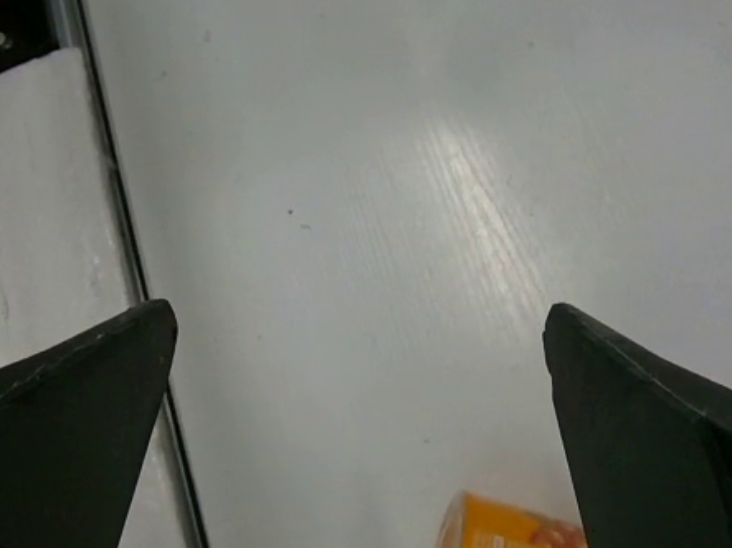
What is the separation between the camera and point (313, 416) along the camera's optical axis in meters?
0.378

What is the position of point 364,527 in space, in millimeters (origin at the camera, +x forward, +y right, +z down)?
(358, -1, 137)

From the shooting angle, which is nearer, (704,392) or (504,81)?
(704,392)

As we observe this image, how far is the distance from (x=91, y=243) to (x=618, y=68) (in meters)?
0.354

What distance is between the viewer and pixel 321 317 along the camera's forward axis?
0.389 metres

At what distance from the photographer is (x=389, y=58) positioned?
0.415 m

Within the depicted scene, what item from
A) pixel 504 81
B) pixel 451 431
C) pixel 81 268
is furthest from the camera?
pixel 81 268

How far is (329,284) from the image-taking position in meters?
0.392

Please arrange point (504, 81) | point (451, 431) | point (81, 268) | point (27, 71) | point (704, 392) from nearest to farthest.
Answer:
1. point (704, 392)
2. point (451, 431)
3. point (504, 81)
4. point (81, 268)
5. point (27, 71)

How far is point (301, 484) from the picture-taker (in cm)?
37.1

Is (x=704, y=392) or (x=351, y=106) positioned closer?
(x=704, y=392)

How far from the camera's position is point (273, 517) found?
0.371m

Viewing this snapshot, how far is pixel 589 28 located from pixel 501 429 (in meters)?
0.246

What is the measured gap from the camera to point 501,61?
0.396 m

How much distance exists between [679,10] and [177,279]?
35.2 cm

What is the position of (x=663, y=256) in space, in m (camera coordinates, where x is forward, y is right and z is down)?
(0.350, 0.163, -0.010)

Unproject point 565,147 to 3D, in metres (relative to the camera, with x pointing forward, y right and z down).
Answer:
(0.375, 0.118, -0.075)

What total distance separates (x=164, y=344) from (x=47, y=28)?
43.1cm

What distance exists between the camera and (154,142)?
44.3 centimetres

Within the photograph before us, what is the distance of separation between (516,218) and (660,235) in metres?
0.079

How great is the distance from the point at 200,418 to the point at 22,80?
0.288 m

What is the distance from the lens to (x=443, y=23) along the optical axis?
41.1 centimetres

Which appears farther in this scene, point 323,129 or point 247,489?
point 323,129
